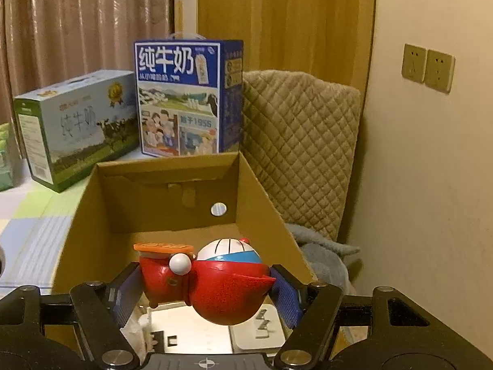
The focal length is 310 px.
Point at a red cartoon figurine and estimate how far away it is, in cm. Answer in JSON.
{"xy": [226, 284], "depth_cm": 12.0}
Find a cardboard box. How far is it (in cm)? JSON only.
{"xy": [190, 83], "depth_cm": 57.8}
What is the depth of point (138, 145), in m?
0.775
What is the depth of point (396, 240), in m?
0.720
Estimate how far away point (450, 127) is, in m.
0.493
